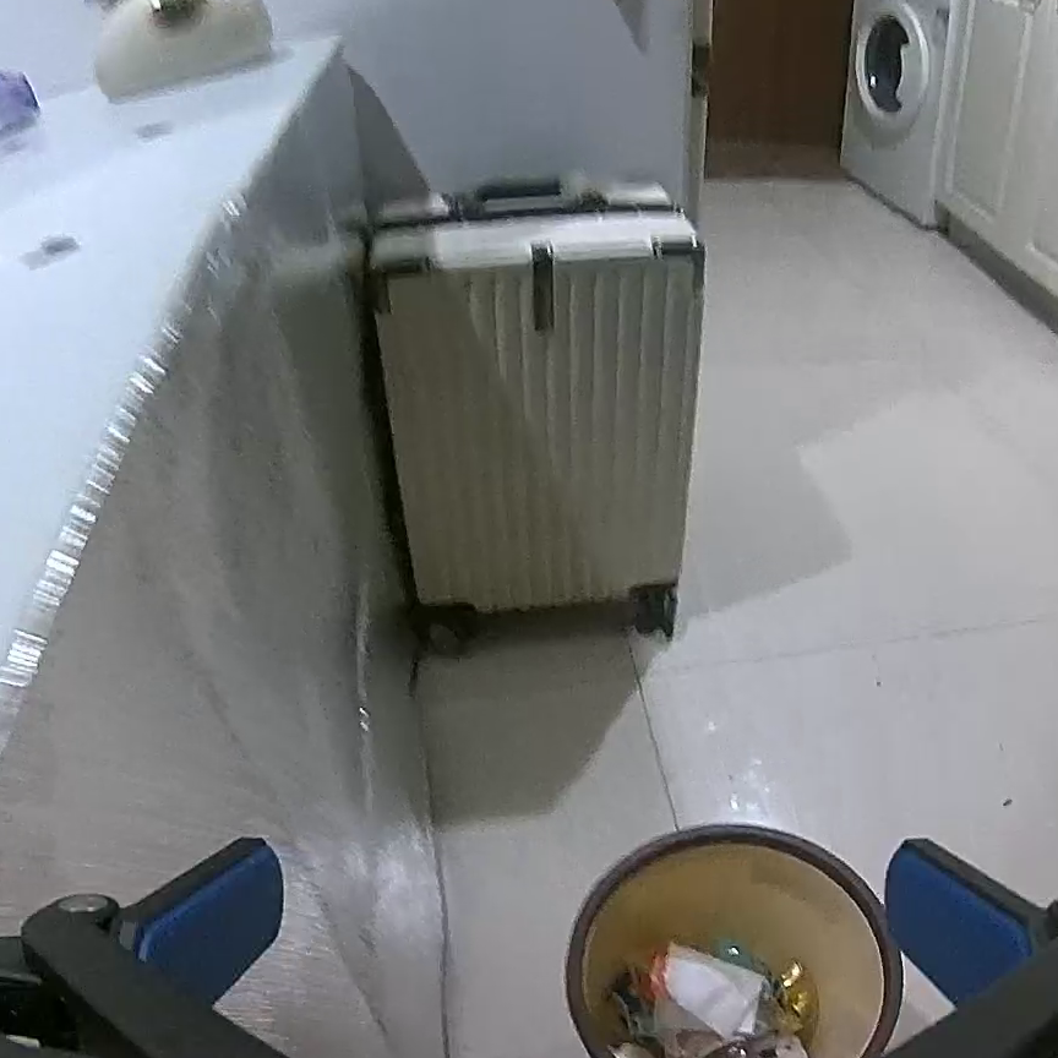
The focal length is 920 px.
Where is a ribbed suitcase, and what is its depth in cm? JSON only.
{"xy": [534, 314], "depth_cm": 87.4}
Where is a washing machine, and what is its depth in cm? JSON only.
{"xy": [894, 87], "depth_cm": 227.1}
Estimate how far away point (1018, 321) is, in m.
1.949
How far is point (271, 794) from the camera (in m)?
0.347
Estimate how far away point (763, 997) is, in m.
0.719
